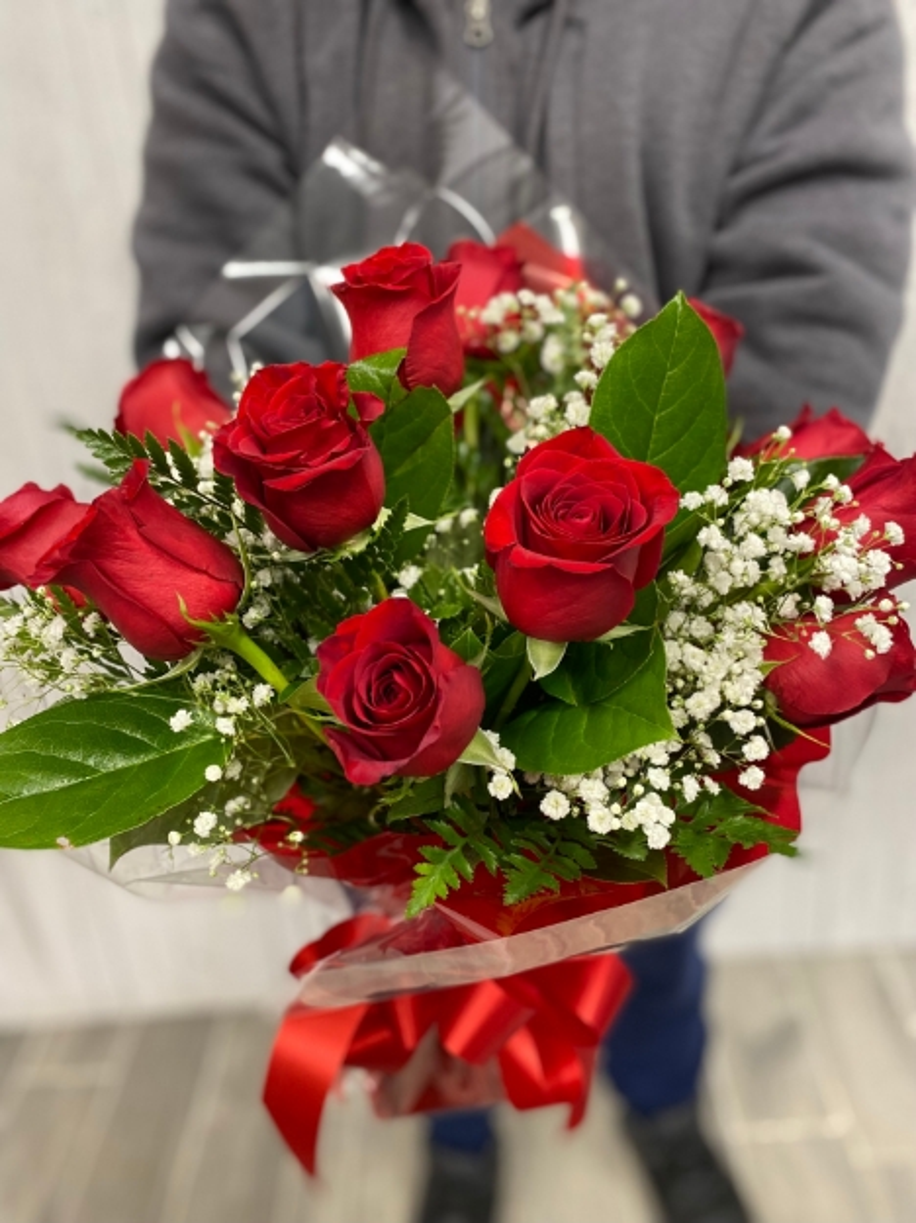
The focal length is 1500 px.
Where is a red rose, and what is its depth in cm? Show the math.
Position in the image: (576, 537)
Edge pixels: (535, 636), (613, 449)
Apparent size = √((613 - 535)² + (636 - 449)²) = 203 px
Physical size ≈ 5.8 cm
Depth = focal length × physical size / apparent size = 1500 × 5.8 / 203 = 42.9 cm
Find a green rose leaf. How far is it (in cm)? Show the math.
Position in the image: (668, 398)
Edge pixels: (666, 306), (682, 492)
Apparent size = √((682 - 666)² + (492 - 306)²) = 187 px
Physical size ≈ 6.0 cm
Depth = focal length × physical size / apparent size = 1500 × 6.0 / 187 = 48.1 cm
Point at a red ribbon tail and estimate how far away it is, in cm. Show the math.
Position in the image: (308, 1073)
Edge pixels: (290, 1149), (327, 1010)
Apparent size = √((327 - 290)² + (1149 - 1010)²) = 144 px
Physical size ≈ 6.1 cm
Depth = focal length × physical size / apparent size = 1500 × 6.1 / 144 = 63.5 cm
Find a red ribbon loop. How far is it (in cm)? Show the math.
Position in the image: (457, 1024)
Edge pixels: (273, 1059), (617, 1008)
Apparent size = √((617 - 273)² + (1059 - 1008)²) = 348 px
Physical size ≈ 14.9 cm
Depth = focal length × physical size / apparent size = 1500 × 14.9 / 348 = 64.2 cm
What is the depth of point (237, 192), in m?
0.819
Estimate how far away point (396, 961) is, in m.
0.553
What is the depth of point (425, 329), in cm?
48.3
